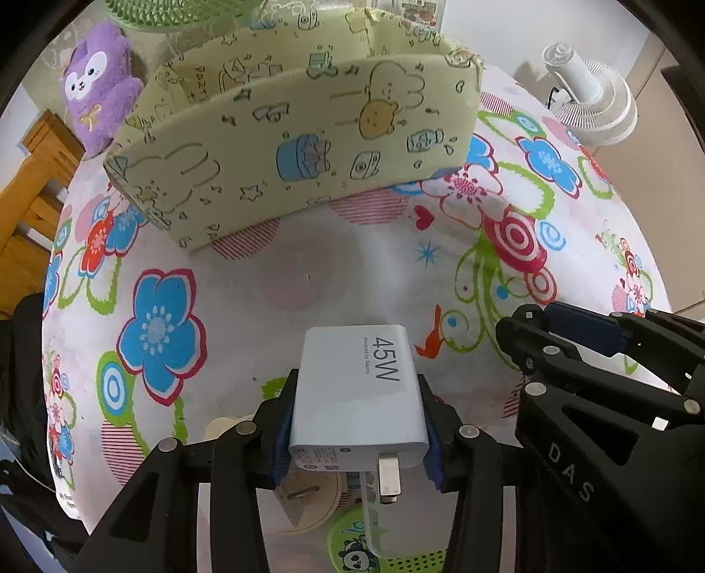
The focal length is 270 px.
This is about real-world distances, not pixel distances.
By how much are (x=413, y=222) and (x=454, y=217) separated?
1.22 inches

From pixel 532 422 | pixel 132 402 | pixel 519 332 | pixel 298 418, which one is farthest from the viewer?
pixel 132 402

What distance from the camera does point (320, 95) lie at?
0.087 meters

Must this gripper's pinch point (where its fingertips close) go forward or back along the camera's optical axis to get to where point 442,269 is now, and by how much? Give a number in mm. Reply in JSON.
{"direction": "forward", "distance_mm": 28}

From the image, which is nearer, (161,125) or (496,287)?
(161,125)

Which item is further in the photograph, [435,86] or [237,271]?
[237,271]

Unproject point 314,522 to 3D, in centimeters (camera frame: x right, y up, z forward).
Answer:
(-2.2, -11.8, 11.3)

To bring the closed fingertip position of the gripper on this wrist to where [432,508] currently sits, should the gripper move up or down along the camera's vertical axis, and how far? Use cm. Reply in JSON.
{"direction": "down", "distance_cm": 8.0}

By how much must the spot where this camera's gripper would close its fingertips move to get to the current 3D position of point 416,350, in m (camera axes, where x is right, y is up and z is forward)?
(0.034, 0.011, 0.015)

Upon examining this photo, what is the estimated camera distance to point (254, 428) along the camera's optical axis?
74 mm

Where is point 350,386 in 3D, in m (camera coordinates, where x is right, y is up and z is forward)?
(-0.002, -0.028, 0.092)

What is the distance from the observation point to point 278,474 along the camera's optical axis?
0.216ft

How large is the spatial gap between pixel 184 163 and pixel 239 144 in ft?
0.092

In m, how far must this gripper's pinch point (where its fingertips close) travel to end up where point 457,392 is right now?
0.059

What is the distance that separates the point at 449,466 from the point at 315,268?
127mm

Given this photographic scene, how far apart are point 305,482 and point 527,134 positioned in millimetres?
359

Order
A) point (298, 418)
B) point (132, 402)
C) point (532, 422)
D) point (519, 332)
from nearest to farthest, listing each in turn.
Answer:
1. point (532, 422)
2. point (298, 418)
3. point (519, 332)
4. point (132, 402)

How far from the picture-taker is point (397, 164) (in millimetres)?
146

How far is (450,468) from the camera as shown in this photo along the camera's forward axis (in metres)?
0.063

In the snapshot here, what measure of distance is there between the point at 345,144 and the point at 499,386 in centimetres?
15.9

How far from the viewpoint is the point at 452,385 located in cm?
14.0

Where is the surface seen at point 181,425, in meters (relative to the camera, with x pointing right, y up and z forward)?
(-0.108, -0.073, 0.132)

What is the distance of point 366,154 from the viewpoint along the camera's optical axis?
131 mm

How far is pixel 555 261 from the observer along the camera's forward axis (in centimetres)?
16.1

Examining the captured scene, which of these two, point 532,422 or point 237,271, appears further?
point 237,271

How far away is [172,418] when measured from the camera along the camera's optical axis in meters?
0.132

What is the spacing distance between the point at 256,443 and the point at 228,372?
0.083 metres
